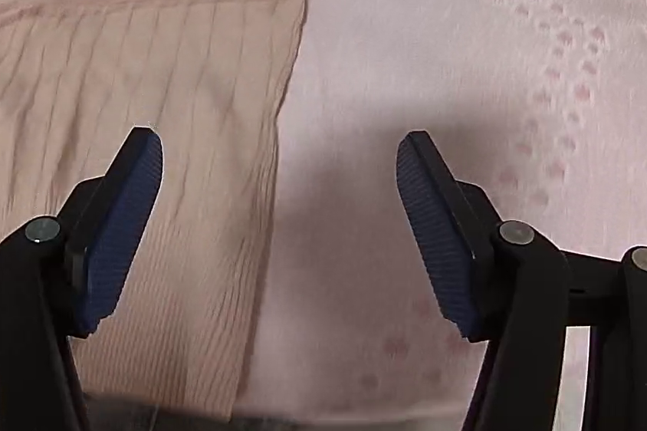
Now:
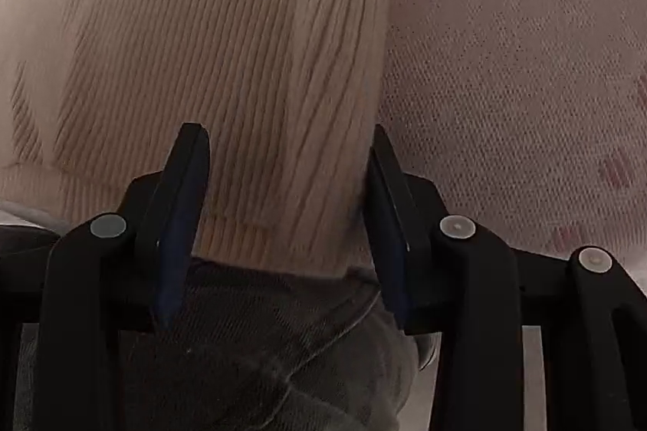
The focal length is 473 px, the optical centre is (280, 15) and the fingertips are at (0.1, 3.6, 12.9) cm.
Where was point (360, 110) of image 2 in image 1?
[238, 337]
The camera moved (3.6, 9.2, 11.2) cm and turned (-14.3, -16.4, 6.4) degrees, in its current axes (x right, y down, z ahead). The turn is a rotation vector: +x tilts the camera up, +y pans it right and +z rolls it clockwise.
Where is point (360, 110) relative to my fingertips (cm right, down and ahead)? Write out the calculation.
Same point in image 1: (238, 337)
Lens distortion: too large to triangulate
Depth by eye ≈ 12.0 cm
Right of the camera = (x - centre x) × depth / focal length = (360 - 280) × 12.0 / 473 = 2.0 cm
Down from the camera = (y - centre y) × depth / focal length = (110 - 15) × 12.0 / 473 = 2.4 cm
From the fingertips = (right, down, depth) - fingertips = (2.0, 2.4, 12.0) - (0.1, 3.6, 12.9) = (1.9, -1.2, -0.9) cm
If I closed now, would that point be between the fingertips? maybe
